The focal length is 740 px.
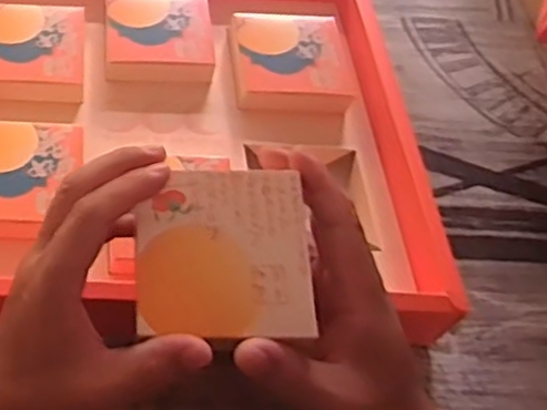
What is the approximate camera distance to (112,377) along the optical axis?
35.5 cm

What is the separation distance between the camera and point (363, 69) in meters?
0.640

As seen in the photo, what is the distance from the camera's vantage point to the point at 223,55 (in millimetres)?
623

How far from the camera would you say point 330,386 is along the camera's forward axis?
39.0cm

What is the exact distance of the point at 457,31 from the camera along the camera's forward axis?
75.8 cm

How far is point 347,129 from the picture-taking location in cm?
62.7

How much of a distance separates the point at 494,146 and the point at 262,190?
347 millimetres

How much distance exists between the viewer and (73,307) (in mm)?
362

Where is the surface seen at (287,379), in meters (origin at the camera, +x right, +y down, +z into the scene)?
(0.003, 0.082, 0.379)

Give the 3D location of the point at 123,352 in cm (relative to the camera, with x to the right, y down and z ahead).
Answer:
(-7.3, 7.1, 36.0)

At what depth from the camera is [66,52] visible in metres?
0.556

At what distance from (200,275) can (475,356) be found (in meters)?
0.272

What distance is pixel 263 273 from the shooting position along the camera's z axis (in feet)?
1.263

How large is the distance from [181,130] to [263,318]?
0.236 metres

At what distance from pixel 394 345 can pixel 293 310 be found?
2.20 inches

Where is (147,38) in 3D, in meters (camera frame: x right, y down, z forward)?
(-0.102, -0.136, 0.594)

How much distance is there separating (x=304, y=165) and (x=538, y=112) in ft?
1.247
